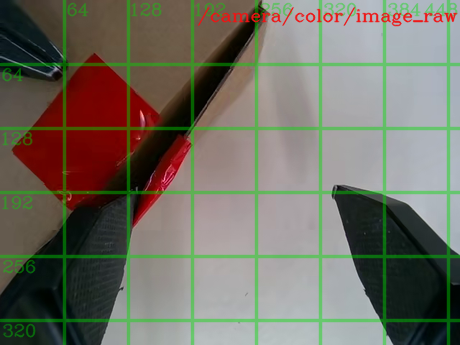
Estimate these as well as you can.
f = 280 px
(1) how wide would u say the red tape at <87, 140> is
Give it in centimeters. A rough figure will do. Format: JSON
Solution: {"answer_cm": 4}
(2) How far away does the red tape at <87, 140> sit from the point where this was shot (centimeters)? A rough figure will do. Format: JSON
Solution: {"answer_cm": 9}
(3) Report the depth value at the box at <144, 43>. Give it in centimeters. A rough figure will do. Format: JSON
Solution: {"answer_cm": 10}
